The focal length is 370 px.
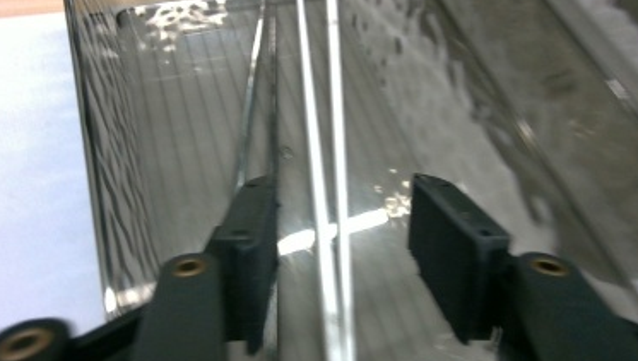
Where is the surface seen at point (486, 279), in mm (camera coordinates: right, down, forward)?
(33, 19, 72)

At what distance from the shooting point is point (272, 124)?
0.213m

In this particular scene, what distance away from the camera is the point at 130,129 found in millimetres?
191

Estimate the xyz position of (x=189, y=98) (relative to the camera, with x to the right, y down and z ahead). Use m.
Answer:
(-0.075, -0.047, 0.213)

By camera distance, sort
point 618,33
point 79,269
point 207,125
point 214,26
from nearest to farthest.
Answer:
1. point 79,269
2. point 207,125
3. point 214,26
4. point 618,33

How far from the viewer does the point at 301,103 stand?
22.2 centimetres

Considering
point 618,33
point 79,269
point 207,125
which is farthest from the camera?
point 618,33

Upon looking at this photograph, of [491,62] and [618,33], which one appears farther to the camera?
[618,33]

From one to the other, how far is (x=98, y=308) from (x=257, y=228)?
0.426 feet

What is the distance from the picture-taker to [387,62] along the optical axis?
223 millimetres

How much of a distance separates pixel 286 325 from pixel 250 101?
12.5 cm

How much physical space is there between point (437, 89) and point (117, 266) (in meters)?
0.174

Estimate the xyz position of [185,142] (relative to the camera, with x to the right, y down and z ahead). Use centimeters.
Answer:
(-7.2, -2.0, 20.0)

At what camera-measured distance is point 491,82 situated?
0.222m

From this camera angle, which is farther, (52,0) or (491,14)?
(52,0)

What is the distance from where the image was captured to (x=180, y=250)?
176mm

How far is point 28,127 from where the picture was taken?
0.636 feet

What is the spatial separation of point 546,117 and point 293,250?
148mm

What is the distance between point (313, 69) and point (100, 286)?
167 mm

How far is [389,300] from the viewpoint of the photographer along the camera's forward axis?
0.593 feet

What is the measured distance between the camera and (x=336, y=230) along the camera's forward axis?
191 millimetres

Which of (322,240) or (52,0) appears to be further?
(52,0)

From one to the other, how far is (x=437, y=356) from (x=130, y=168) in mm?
165
